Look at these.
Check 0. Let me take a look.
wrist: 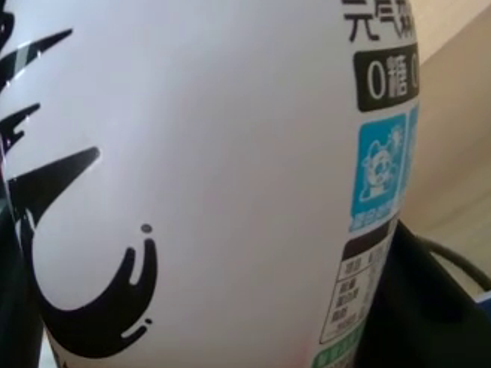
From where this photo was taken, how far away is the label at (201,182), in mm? 67 mm
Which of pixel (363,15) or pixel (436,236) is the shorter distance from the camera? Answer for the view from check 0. pixel (363,15)
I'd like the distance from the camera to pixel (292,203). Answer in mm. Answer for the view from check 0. 70 mm
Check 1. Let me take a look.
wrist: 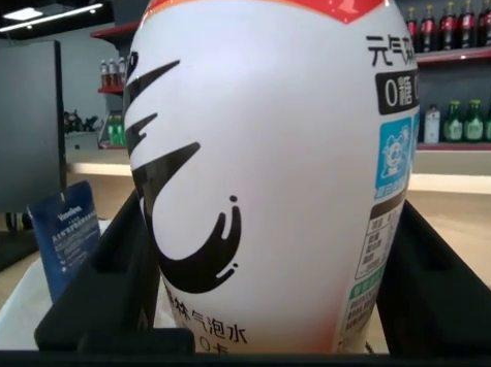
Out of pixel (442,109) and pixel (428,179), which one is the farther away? pixel (442,109)
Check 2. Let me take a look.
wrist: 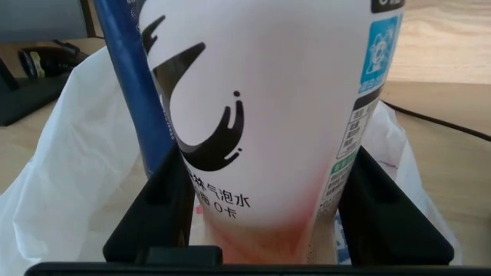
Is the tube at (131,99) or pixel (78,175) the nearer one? the tube at (131,99)
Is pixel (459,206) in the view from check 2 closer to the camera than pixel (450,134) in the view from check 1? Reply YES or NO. YES
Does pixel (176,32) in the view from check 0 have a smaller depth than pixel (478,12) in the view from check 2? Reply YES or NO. YES
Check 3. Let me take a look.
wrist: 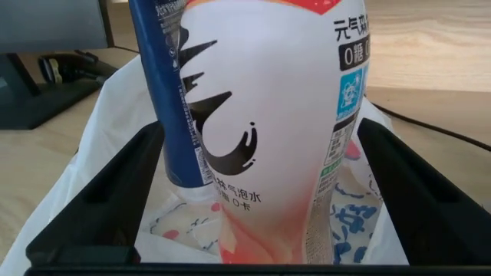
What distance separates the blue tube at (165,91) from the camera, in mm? 166 mm
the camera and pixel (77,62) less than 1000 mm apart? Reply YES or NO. YES
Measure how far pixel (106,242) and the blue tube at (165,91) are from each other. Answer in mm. 114 mm
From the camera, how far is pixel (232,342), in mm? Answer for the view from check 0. 75 mm
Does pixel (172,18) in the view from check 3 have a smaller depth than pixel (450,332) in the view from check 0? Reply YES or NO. NO
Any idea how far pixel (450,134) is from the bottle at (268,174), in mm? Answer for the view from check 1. 1956 mm
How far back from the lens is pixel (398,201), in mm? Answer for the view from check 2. 81 mm
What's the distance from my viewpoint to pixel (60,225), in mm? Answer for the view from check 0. 70 mm
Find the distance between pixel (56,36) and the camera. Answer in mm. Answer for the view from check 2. 381 mm
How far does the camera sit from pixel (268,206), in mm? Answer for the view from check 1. 66 mm
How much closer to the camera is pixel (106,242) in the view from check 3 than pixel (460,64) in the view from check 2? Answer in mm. 320 mm
